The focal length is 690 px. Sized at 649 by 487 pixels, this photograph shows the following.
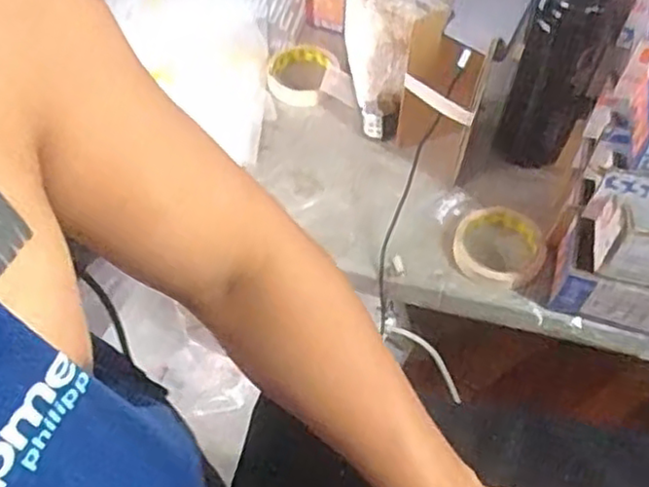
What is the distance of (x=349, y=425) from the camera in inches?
16.07

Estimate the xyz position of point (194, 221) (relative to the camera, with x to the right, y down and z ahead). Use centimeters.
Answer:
(-6.4, -1.1, 34.0)

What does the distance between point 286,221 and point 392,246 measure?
1.309 ft

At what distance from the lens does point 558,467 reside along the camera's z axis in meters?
0.515

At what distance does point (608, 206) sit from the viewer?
2.132 feet

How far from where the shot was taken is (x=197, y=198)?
341mm

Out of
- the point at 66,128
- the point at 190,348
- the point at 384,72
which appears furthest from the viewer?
the point at 190,348

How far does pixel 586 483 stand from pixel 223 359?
717 mm

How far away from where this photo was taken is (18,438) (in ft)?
0.802

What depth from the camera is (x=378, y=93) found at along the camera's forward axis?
33.75 inches

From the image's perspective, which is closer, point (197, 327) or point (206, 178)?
point (206, 178)

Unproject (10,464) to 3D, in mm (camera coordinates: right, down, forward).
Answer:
(-110, 77, 242)

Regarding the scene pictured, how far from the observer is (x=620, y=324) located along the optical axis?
71.2 cm

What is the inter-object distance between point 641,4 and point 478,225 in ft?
0.909

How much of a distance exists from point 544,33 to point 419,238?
25.2cm

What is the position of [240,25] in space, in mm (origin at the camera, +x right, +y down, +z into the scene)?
(-122, -316, 1006)

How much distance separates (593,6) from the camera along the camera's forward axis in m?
0.654

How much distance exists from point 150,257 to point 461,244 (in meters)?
0.498

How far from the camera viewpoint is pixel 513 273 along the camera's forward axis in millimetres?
736

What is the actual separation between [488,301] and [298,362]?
1.332 feet

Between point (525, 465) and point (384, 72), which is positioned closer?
point (525, 465)

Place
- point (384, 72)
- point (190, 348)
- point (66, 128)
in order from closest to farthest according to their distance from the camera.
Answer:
point (66, 128) → point (384, 72) → point (190, 348)
